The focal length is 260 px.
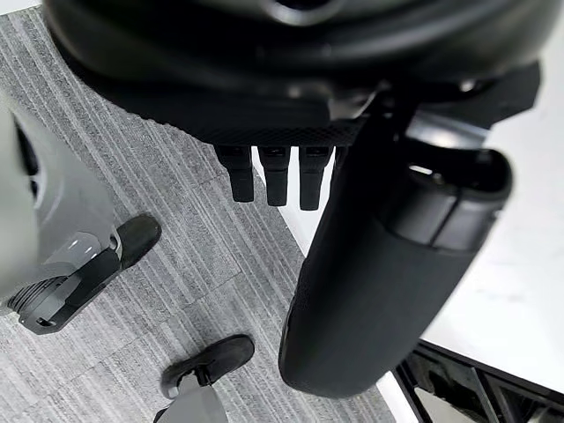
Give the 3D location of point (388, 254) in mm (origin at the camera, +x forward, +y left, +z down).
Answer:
(45, -16, 5)

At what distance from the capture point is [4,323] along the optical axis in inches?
18.15

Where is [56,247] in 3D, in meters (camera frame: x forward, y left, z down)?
(0.150, 0.137, 0.013)

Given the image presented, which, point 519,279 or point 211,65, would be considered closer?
point 211,65

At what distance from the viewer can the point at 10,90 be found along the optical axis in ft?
1.513

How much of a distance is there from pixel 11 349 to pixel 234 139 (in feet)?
2.237

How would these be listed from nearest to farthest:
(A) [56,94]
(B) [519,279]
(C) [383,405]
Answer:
(B) [519,279] → (A) [56,94] → (C) [383,405]

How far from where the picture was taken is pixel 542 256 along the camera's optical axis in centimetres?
20.0

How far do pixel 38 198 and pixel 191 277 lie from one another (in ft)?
1.570

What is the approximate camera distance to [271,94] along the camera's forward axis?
0.159ft

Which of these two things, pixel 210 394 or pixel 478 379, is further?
pixel 210 394

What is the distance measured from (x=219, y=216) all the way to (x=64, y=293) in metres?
0.385

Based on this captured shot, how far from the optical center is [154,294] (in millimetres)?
543

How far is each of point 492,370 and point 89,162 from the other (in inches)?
28.62

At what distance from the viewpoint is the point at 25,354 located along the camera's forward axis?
473 mm

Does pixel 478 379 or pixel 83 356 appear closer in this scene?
pixel 478 379

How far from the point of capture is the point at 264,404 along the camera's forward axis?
0.604 m

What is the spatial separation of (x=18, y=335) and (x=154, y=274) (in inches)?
9.87

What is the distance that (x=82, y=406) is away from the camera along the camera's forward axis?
1.627 ft

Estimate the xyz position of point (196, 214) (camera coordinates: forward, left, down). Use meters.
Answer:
(0.574, 0.213, -0.021)

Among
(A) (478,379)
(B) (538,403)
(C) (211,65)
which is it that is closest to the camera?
(C) (211,65)

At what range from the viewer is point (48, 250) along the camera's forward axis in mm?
141

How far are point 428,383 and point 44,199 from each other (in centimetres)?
56.6
